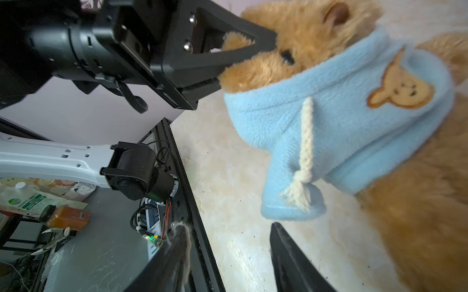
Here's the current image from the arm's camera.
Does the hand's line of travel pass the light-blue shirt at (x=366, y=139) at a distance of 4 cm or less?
Nope.
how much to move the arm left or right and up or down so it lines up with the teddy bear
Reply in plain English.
Just 7.1 cm right and 6.3 cm up.
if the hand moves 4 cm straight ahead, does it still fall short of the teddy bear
Nope.
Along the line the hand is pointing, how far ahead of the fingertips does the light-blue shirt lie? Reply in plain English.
2.4 cm forward.
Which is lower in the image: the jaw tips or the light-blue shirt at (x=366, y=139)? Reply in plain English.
The jaw tips are lower in the image.
